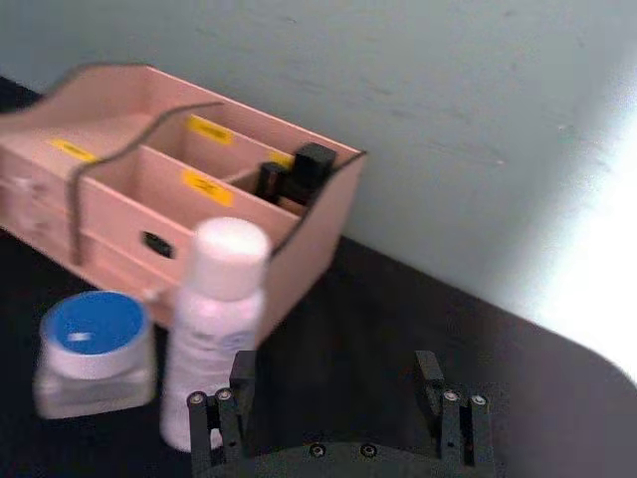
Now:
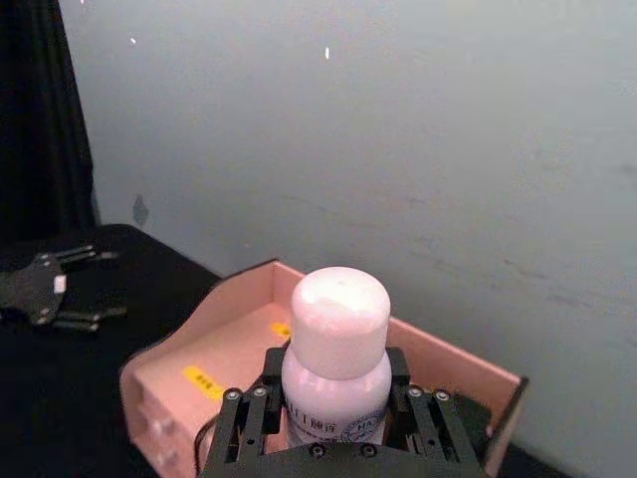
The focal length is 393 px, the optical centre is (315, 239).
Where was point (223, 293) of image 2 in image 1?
[91, 80]
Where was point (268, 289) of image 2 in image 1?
[140, 92]
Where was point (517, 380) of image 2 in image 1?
[358, 152]
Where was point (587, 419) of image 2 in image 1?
[405, 213]
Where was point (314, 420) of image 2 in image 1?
moved
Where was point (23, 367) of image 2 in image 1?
out of view
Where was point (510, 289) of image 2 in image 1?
[362, 106]
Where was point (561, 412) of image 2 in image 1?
[389, 210]
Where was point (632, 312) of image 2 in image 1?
[443, 119]
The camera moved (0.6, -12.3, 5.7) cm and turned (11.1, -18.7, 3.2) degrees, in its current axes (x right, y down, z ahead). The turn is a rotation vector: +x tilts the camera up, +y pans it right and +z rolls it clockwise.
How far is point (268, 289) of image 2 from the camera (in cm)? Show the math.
In image 1: (140, 92)
Lens distortion: small
Corrected for the turn = (140, 92) rotated by (-11.1, 18.7, -3.2) degrees = (278, 188)
Parallax in y = 188 - 289 = -101 px
Pixels from centre = 188 - 239 = -51 px
Depth = (focal length × move down - pixels from centre × move ahead) / parallax = (393 × (-12.3) - (-51) × 5.7) / (-101) = (-4833.9 - (-290.7)) / (-101) = -4543.2 / (-101) = 45.0 cm
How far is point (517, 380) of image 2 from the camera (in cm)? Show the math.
In image 1: (358, 152)
Lens distortion: small
Corrected for the turn = (358, 152) rotated by (-11.1, 18.7, -3.2) degrees = (492, 220)
Parallax in y = 220 - 380 = -160 px
Pixels from centre = 220 - 239 = -19 px
Depth = (focal length × move down - pixels from centre × move ahead) / parallax = (393 × (-12.3) - (-19) × 5.7) / (-160) = (-4833.9 - (-108.3)) / (-160) = -4725.6 / (-160) = 29.5 cm
